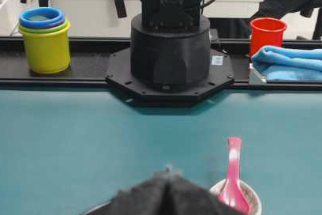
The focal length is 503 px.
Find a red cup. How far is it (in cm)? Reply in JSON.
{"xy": [267, 34], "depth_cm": 89.8}
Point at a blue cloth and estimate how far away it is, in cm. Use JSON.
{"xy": [300, 61], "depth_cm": 86.2}
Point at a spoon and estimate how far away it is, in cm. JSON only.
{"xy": [233, 180], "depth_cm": 55.6}
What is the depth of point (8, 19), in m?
1.36
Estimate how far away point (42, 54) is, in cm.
83.4
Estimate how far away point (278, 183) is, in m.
0.62
